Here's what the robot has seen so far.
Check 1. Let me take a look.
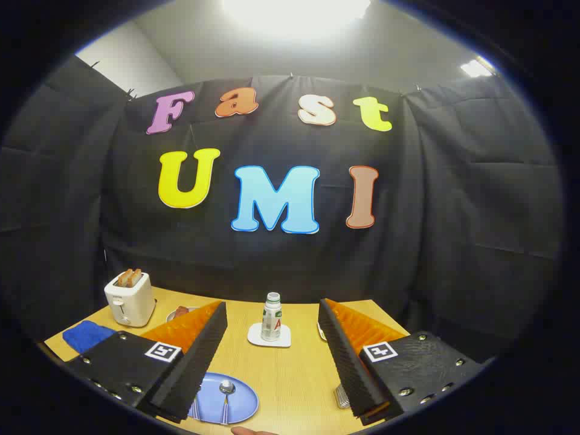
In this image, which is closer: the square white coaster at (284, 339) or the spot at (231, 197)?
square white coaster at (284, 339)

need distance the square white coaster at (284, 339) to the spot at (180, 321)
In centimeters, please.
56.2

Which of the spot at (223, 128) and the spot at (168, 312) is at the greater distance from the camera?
spot at (223, 128)

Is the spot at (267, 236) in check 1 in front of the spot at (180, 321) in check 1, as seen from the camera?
No

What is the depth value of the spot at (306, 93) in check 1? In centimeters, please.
82.9

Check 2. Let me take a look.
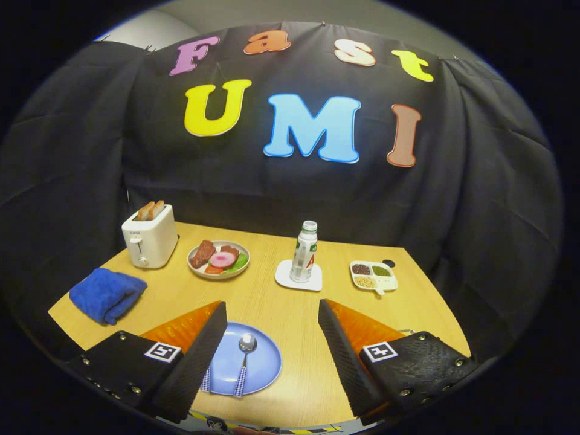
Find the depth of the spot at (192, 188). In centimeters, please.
79.4

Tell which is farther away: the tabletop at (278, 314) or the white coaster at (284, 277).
white coaster

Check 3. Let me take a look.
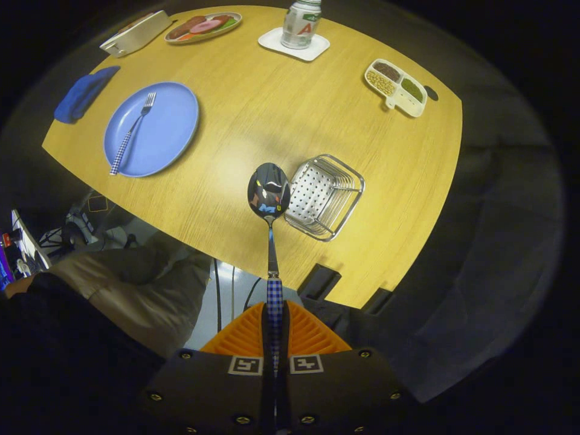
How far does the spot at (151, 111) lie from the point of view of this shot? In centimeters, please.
24.8

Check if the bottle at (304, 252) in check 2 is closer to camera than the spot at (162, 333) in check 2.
No

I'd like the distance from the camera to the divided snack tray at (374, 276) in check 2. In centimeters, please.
58.4

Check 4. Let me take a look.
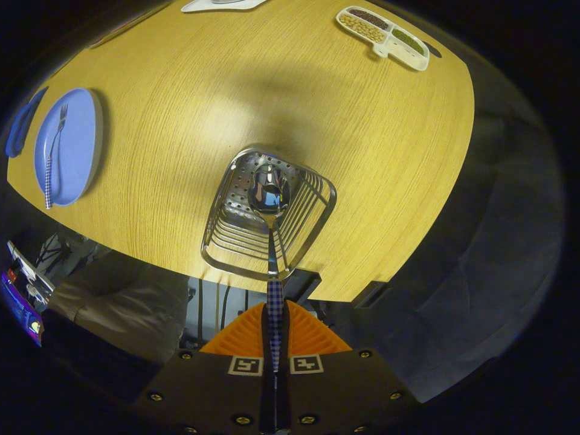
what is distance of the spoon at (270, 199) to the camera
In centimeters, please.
17.5

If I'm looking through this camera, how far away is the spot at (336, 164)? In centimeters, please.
23.1

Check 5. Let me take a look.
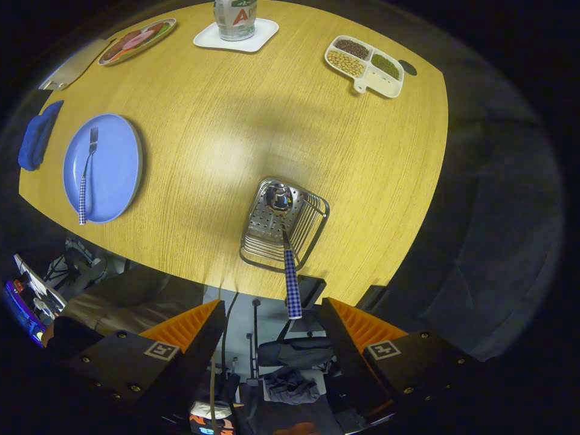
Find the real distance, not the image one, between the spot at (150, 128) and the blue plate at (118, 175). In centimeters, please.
10.3

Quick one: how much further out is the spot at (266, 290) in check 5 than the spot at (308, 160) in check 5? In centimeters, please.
5.6

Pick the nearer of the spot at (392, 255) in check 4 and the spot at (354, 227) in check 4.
spot at (354, 227) in check 4

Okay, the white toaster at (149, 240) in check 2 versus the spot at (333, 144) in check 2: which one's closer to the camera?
white toaster at (149, 240) in check 2

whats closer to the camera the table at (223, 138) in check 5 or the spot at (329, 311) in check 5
spot at (329, 311) in check 5

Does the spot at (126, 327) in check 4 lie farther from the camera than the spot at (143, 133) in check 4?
Yes

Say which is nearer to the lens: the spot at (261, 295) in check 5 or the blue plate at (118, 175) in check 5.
blue plate at (118, 175) in check 5

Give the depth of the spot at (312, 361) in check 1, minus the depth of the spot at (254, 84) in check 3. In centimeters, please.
13.8

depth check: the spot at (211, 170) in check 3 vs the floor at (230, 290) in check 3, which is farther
floor at (230, 290) in check 3

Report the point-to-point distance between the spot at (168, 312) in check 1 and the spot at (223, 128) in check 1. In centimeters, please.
93.8

